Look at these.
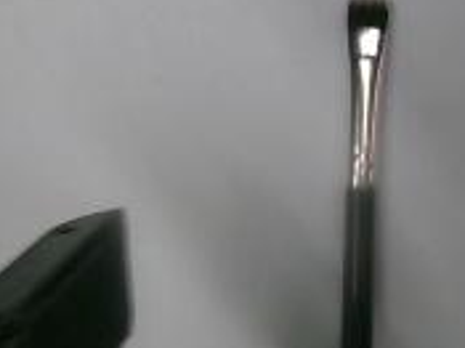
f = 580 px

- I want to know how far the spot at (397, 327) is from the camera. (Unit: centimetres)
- Measured from the camera, the spot at (397, 327) is 13.6 centimeters away.
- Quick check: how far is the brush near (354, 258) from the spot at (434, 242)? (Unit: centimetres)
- Measured in 3D, the distance from the brush near (354, 258) to the spot at (434, 242) is 2.0 centimeters.
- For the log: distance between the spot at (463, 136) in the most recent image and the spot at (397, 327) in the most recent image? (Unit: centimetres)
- The Euclidean distance from the spot at (463, 136) in the most recent image to the spot at (397, 327) in the most recent image measures 5.1 centimeters.
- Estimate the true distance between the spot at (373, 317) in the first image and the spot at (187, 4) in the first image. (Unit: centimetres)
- From the spot at (373, 317) in the first image to the spot at (187, 4) in the first image it is 9.8 centimeters.
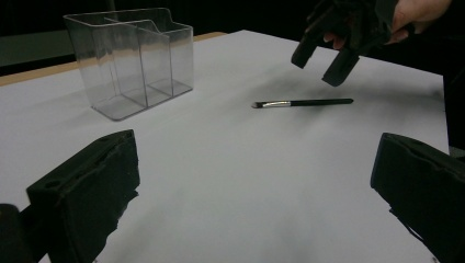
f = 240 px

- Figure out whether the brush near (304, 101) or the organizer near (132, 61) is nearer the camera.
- For the organizer near (132, 61) versus the brush near (304, 101), closer to the camera is the organizer.
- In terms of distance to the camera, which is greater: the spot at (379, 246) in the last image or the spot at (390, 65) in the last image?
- Between the spot at (379, 246) in the last image and the spot at (390, 65) in the last image, the greater distance from the camera belongs to the spot at (390, 65) in the last image.
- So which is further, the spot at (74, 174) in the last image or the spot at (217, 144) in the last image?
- Between the spot at (74, 174) in the last image and the spot at (217, 144) in the last image, the more distant from the lens is the spot at (217, 144) in the last image.
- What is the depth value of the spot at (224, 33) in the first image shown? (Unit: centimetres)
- The z-distance from the camera to the spot at (224, 33) in the first image shown is 16.0 centimeters.
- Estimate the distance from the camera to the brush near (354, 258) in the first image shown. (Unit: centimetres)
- Seen from the camera, the brush near (354, 258) in the first image shown lies at a depth of 14.0 centimeters.
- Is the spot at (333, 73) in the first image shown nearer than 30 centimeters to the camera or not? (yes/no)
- yes
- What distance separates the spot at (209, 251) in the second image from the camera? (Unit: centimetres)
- The spot at (209, 251) in the second image appears at a camera distance of 15.4 centimeters.
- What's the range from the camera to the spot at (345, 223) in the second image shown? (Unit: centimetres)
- The camera is separated from the spot at (345, 223) in the second image shown by 17.8 centimeters.
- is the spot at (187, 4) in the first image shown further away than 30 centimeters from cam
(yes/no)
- no
